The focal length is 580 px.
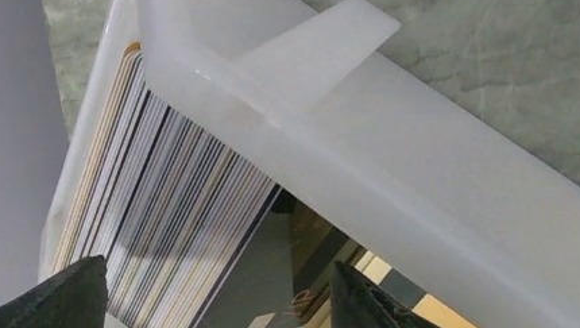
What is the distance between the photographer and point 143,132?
136 millimetres

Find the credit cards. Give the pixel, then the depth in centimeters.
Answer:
(171, 240), 14.8 centimeters

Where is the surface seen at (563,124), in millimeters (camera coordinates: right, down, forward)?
(67, -9, 150)

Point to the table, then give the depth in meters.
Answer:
[549, 10], 0.142 meters

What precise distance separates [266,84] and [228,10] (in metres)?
0.035

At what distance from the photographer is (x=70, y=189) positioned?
153 mm

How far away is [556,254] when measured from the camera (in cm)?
11.4

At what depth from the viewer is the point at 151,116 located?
0.133 meters

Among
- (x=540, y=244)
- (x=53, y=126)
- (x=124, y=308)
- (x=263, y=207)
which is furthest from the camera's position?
(x=53, y=126)

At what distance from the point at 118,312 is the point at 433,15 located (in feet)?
0.390

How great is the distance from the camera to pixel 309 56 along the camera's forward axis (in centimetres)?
11.6

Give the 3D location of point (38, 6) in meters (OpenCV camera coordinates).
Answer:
(-0.096, -0.060, 0.217)

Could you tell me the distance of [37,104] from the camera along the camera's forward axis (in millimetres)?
227

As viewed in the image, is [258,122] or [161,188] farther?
[161,188]

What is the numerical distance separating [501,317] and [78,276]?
0.084 m

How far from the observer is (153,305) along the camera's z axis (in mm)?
161

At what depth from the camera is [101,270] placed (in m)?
0.138

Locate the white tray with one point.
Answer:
(480, 226)

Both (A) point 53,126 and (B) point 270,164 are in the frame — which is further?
(A) point 53,126

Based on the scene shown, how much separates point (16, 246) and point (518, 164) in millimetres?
193
